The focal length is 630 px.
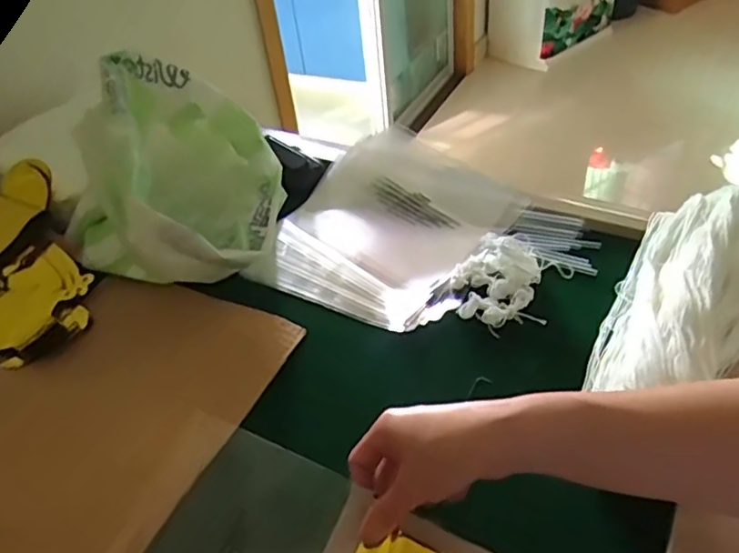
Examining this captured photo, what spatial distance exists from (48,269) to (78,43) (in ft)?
3.25

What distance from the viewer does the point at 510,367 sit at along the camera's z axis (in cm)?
52.1

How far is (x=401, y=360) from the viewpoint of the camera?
0.52 m

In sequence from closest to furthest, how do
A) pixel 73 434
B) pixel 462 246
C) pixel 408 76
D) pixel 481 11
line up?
pixel 73 434 → pixel 462 246 → pixel 408 76 → pixel 481 11

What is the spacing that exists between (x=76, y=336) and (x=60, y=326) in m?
0.02

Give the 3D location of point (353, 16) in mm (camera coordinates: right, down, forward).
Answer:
(-63, -1024, 2468)

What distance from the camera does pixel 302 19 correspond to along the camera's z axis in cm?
260.9

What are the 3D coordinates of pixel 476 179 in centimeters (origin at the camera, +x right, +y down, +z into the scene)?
(11.5, -10.4, 67.1)

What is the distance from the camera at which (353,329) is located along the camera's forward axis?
0.56 m

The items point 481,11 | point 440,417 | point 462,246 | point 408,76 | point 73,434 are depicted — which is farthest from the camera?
point 481,11

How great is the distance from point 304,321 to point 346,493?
0.20 meters

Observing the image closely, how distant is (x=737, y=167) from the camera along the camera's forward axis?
2.02m

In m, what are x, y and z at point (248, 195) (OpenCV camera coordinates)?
(-0.123, -0.082, 0.634)

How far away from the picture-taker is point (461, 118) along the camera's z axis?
2.49 metres

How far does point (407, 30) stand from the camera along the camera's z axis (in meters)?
2.34

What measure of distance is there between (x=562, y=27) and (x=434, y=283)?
2.42 meters

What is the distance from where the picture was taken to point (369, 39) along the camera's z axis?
2187mm

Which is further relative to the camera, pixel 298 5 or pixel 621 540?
pixel 298 5

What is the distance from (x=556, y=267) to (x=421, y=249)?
13.6cm

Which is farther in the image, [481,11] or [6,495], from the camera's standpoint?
[481,11]

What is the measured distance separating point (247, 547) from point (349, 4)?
2.42 meters

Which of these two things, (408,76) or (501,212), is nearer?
(501,212)

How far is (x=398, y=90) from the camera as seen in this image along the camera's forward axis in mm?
2378
